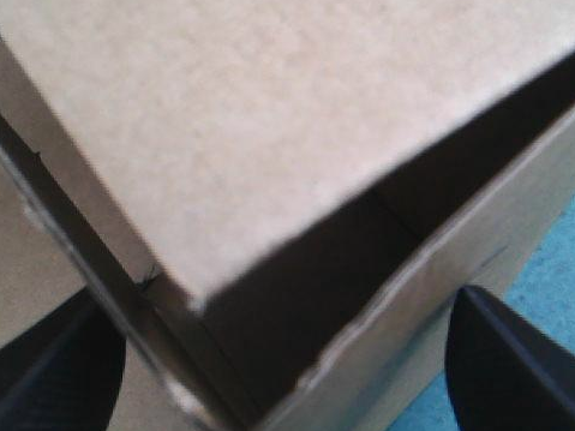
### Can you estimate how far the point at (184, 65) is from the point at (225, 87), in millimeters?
8 mm or so.

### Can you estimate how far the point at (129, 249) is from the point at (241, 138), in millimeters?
216 mm or so.

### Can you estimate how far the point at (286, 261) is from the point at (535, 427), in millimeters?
184 mm or so.

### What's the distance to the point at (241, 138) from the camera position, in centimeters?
Estimated at 8.1 cm.

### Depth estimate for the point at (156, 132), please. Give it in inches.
3.2 in from the camera.

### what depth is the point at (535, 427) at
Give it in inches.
About 3.5 in from the camera.

